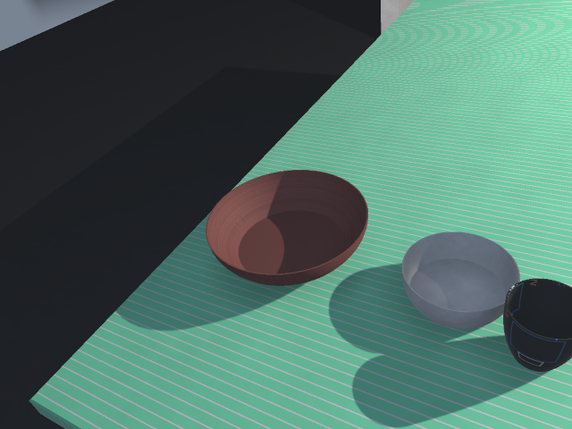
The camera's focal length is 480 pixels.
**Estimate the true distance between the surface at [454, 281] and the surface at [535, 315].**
0.092 m.

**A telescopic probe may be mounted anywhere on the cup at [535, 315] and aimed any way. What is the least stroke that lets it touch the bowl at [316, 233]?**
0.161 m.

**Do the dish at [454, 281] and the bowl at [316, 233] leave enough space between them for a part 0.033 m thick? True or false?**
True.

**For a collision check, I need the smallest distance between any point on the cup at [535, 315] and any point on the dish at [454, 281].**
0.006 m.

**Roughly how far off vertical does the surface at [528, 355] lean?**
11 degrees.

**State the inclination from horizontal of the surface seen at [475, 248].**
79 degrees.

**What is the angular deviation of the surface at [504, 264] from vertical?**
10 degrees.

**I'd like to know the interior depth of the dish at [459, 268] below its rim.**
0.035 m.

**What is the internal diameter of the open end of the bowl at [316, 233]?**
0.196 m.

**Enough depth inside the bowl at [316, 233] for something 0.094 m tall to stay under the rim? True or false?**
False.

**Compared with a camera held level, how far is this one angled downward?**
38 degrees.

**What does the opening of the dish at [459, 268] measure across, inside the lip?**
0.114 m.

